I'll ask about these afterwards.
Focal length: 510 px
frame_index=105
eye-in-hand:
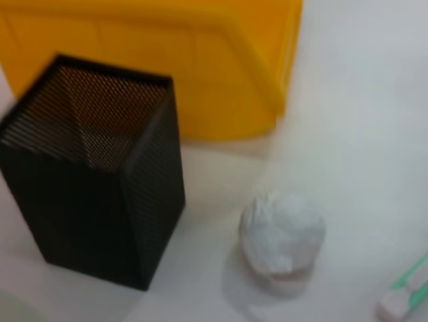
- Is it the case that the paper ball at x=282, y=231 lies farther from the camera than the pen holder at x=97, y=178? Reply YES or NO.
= YES.
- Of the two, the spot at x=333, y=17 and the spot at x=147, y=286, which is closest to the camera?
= spot at x=147, y=286
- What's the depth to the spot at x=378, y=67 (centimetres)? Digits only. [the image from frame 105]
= 44.7
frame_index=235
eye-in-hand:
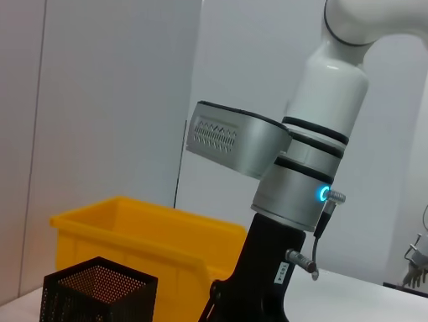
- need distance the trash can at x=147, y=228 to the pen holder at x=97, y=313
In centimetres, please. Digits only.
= 25.7
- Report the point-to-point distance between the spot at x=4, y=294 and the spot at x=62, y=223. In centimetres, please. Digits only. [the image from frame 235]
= 12.9
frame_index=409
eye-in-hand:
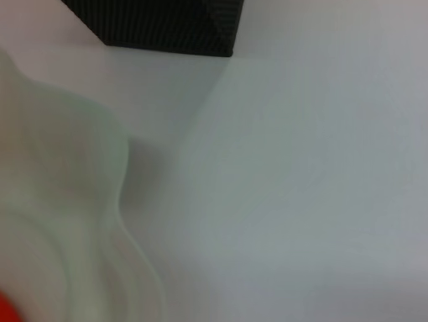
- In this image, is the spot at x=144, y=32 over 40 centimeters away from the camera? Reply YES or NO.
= NO.
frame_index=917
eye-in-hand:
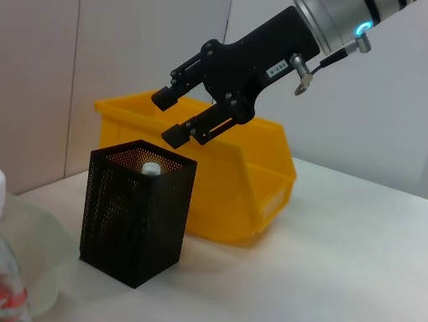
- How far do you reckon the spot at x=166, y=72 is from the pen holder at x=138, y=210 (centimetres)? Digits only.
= 41.2
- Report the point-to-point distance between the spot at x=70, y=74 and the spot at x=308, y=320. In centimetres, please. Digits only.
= 38.5
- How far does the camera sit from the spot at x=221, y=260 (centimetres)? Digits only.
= 53.9
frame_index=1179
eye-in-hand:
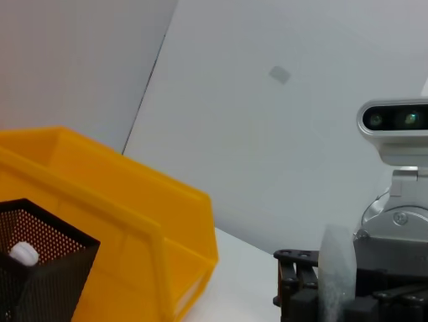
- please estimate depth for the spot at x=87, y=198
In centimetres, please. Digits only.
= 40.8
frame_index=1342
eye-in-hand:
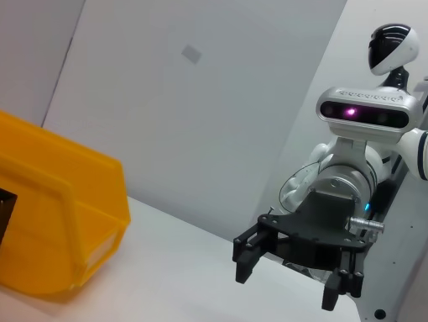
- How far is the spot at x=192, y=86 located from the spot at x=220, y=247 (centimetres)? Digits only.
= 27.6
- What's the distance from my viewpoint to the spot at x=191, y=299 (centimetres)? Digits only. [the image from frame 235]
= 51.9
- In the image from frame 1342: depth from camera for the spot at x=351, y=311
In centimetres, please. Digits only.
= 76.8
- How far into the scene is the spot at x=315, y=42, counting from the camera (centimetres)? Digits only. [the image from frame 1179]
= 78.5
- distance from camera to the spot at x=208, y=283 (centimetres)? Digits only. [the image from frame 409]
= 22.4
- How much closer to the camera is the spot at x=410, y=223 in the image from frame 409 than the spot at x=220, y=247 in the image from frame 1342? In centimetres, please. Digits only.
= 60.2
